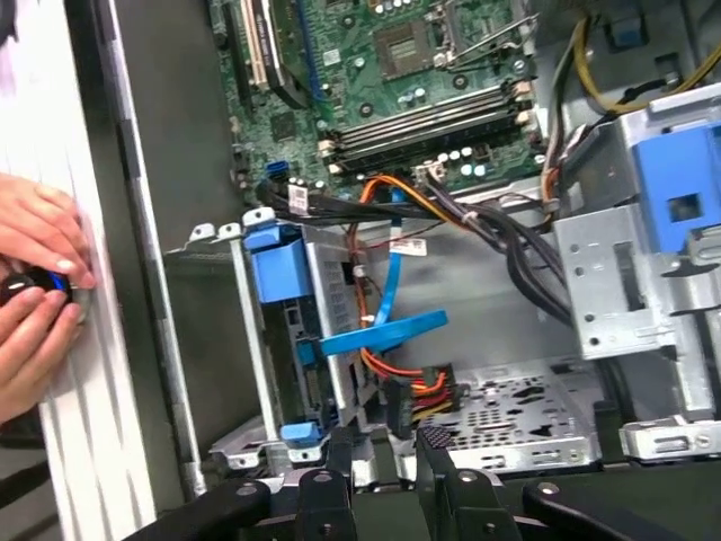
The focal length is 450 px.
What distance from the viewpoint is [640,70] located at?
0.319 meters

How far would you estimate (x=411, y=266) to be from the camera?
0.370 meters

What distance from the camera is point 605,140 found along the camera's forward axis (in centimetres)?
20.5

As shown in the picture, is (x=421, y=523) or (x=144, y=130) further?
(x=144, y=130)

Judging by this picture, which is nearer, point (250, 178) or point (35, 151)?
point (250, 178)

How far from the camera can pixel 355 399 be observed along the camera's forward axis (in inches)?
10.34

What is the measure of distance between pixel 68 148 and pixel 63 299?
16.0cm

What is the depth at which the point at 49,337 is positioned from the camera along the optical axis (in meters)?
0.411

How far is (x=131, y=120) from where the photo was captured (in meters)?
0.237

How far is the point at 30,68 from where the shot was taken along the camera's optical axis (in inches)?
18.55

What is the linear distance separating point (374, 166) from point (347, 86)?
0.074 metres

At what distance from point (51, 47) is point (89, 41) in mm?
311

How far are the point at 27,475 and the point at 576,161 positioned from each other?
1.022m

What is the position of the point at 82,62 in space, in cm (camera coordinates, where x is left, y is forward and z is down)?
(14.7, 23.7, -11.4)

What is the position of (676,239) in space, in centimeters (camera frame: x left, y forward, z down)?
(-12.4, 17.2, -1.4)

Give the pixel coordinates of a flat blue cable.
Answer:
(389, 287)

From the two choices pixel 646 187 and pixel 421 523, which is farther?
pixel 421 523

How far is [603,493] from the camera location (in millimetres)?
179
